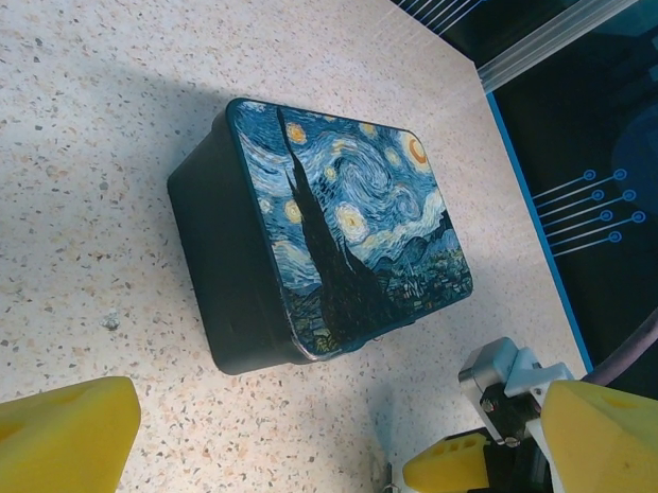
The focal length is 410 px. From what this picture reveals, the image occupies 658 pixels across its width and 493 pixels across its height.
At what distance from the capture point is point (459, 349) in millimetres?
391

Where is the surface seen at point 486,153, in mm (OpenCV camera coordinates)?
(244, -144, 634)

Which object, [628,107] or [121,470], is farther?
[628,107]

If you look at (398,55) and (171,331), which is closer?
(171,331)

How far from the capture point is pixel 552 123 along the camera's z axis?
727 mm

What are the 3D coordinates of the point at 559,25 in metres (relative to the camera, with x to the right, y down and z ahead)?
(0.395, -0.377, 0.696)

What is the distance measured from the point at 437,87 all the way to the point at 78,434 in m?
0.611

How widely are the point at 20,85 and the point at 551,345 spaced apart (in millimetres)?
609

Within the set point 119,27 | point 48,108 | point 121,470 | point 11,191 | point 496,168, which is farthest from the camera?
point 496,168

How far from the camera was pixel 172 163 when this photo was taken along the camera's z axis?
0.248 meters

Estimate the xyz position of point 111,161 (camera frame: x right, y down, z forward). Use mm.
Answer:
(-117, -46, 223)

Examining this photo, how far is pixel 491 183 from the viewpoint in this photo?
60.1 cm

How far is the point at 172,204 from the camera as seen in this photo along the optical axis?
0.776 ft

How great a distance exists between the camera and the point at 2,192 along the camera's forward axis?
18.3 centimetres

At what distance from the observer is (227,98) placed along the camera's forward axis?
0.297 meters

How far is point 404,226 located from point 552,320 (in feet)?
1.451

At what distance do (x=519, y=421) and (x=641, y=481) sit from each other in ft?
0.460

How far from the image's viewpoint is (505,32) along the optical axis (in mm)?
711

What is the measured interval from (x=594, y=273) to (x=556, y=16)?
44.1cm

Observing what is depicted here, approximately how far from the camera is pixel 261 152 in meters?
0.194

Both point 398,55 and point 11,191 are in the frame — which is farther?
point 398,55

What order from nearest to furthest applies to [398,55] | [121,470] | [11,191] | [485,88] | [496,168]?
[121,470] → [11,191] → [398,55] → [496,168] → [485,88]

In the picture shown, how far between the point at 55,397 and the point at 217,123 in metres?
0.144
